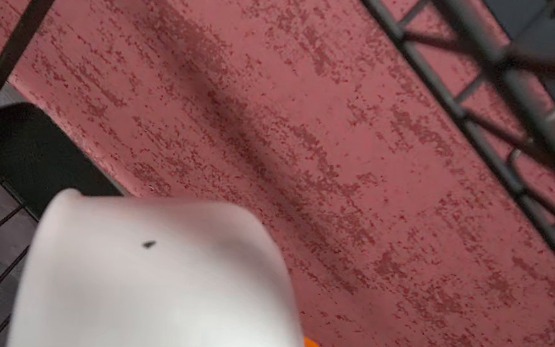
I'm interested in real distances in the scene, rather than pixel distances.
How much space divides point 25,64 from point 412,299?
0.431 m

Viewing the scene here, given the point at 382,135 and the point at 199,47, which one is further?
the point at 382,135

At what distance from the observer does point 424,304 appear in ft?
1.602

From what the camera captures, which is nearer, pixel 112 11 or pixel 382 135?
pixel 112 11

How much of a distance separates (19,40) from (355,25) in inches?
10.80

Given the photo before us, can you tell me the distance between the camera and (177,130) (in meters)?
0.379

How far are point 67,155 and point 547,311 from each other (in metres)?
0.494

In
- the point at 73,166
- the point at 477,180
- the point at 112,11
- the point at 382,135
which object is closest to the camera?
the point at 73,166

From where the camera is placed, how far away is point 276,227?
431 millimetres

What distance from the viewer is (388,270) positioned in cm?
46.5

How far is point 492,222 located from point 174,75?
0.309 meters

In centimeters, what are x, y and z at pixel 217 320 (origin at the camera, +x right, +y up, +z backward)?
(-1.0, -2.4, -7.2)

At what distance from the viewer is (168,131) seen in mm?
379

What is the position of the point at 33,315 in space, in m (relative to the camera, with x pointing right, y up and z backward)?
(-0.040, -0.022, -0.062)

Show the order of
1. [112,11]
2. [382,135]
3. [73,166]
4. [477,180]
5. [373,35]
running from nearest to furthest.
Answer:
[73,166] < [112,11] < [373,35] < [382,135] < [477,180]

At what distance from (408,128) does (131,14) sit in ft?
0.789

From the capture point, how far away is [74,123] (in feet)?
1.195

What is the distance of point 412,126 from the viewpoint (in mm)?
403

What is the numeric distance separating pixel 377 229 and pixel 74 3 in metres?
0.326

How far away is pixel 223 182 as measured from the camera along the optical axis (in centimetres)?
40.5

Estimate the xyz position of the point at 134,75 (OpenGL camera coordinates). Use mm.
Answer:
(-121, 78, -355)

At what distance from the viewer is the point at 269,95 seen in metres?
0.376

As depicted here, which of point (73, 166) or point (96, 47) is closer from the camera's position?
point (73, 166)
